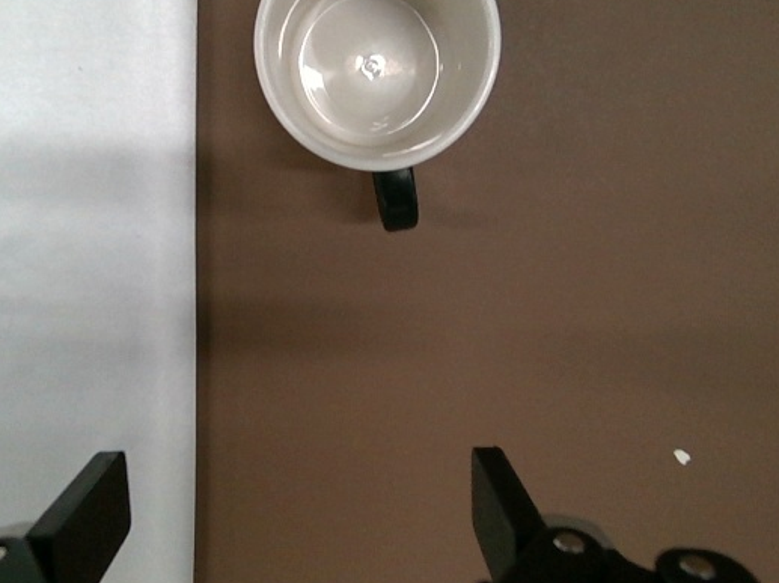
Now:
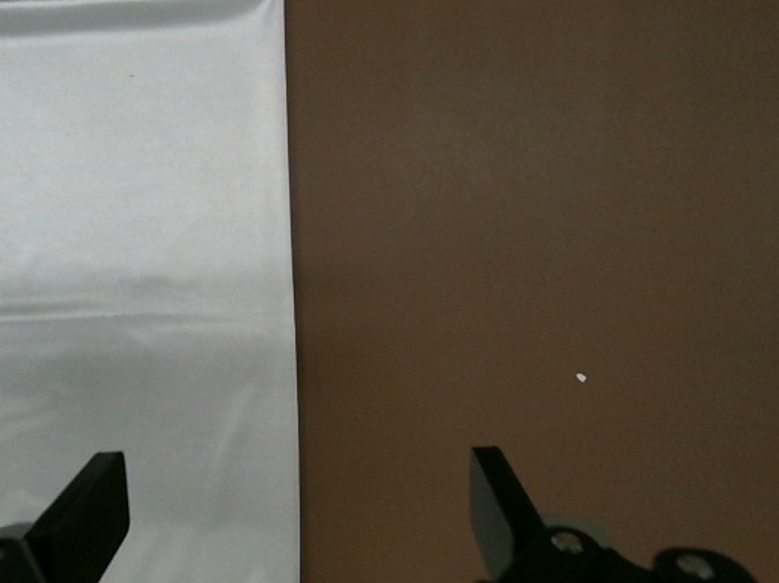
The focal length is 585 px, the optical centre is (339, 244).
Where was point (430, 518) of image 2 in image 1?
out of view
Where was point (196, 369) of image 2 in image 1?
[22, 392]
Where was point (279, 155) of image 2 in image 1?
[180, 14]
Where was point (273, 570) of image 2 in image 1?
out of view
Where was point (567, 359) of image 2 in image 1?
[663, 426]
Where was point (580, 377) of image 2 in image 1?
[681, 456]
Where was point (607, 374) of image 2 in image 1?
[727, 455]
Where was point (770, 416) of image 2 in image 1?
out of view
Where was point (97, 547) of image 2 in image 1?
on the gripper
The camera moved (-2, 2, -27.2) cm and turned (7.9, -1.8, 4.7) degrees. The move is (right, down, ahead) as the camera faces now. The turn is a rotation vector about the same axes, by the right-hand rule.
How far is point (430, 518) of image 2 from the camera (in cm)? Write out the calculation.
In image 1: out of view, so can't triangulate
Estimated depth ≈ 60.7 cm
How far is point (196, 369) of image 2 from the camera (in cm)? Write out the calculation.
In image 1: (22, 392)
Lens distortion: small
Without the rotation = (22, 392) rotated by (-7.9, 1.8, -4.7) degrees = (48, 504)
Disparity in x = 48 - 196 = -148 px
Pixels from centre = 48 - 339 = -291 px
Depth = (focal length · move right - pixels from centre · move ahead) / disparity = (585 · (-2) - (-291) · (-27.2)) / (-148) = (-1170 - 7915.2) / (-148) = -9085.2 / (-148) = 61.4 cm
